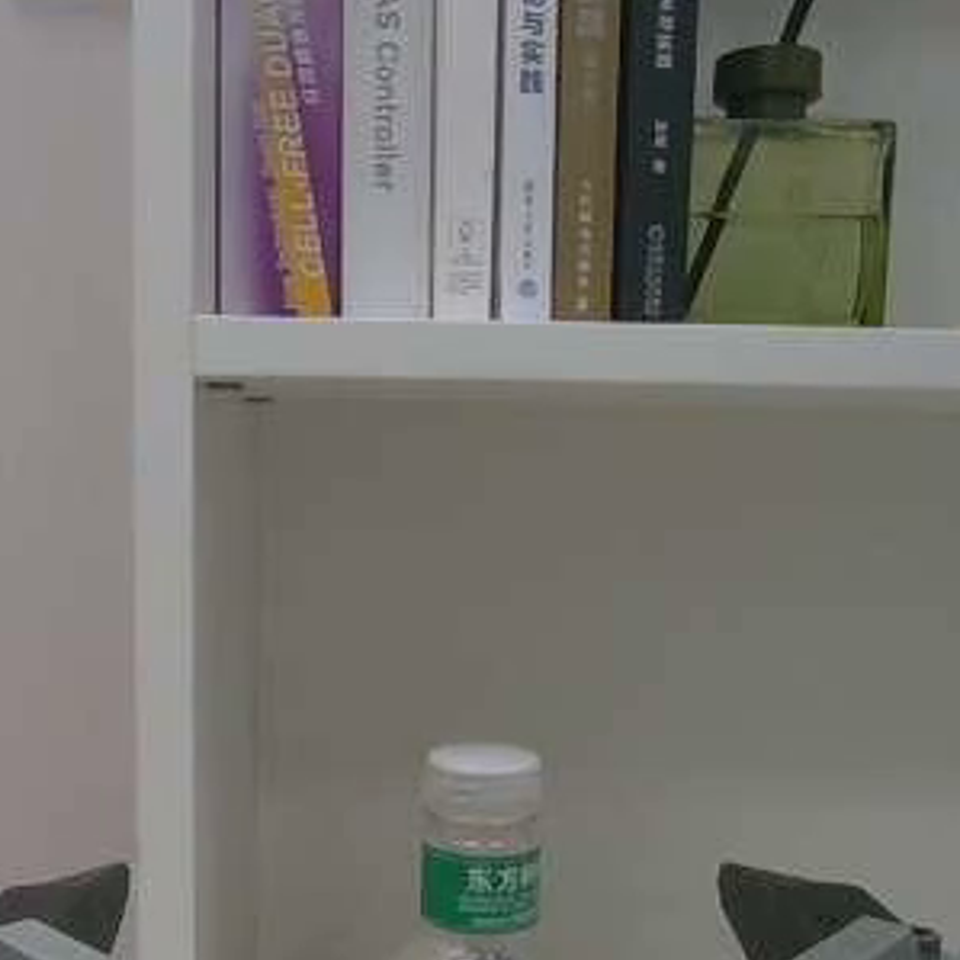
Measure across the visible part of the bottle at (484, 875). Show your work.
Actual span: about 3.9 cm
Edge pixels: (422, 867), (537, 883)
Span in pixels = sqrt((537 - 422)^2 + (883 - 867)^2) = 116 px
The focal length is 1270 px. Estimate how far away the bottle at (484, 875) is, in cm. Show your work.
Distance from the camera = focal length * actual span / span in pixels = 1270 * 3.9 / 116 = 42.7 cm
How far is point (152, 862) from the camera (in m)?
0.393
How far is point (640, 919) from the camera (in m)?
0.651
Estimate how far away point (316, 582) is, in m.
0.628
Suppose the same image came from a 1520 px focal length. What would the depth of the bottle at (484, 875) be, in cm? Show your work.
Distance from the camera = focal length * actual span / span in pixels = 1520 * 3.9 / 116 = 51.1 cm
